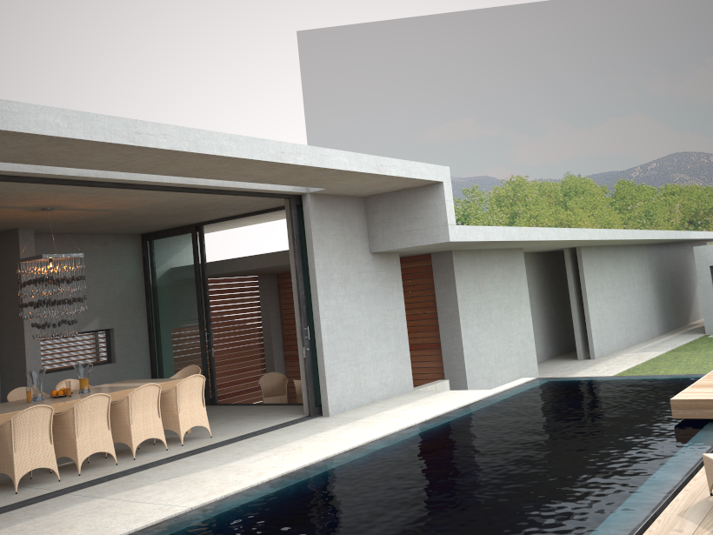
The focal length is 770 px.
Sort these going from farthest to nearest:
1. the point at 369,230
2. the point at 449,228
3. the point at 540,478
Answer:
the point at 369,230 → the point at 449,228 → the point at 540,478

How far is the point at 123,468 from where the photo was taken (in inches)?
352

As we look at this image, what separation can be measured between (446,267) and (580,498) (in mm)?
9002

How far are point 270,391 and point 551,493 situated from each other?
1027 centimetres

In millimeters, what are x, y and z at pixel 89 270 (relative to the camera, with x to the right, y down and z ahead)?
(-4757, 38, 13854)

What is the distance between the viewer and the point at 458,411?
1052cm

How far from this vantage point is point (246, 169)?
29.1 ft

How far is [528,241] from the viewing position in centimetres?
1430

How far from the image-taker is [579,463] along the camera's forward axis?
7040mm

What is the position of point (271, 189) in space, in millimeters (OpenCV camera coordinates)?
(-1186, -1097, 10723)

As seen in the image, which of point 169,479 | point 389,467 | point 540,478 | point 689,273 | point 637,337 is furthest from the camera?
point 689,273

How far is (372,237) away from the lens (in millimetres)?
12449

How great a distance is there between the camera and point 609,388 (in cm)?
1112

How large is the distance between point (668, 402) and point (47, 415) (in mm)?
7267

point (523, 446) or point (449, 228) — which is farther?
point (449, 228)

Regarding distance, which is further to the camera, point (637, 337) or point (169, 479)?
point (637, 337)

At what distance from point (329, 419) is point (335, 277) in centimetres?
211

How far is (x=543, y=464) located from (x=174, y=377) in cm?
668

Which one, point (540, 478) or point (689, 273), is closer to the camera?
point (540, 478)

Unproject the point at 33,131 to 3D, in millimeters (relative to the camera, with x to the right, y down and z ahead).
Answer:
(-2625, -1104, 6233)

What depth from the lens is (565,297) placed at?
75.6ft

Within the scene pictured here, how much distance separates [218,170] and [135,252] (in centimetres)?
649

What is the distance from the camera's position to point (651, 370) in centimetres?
1711
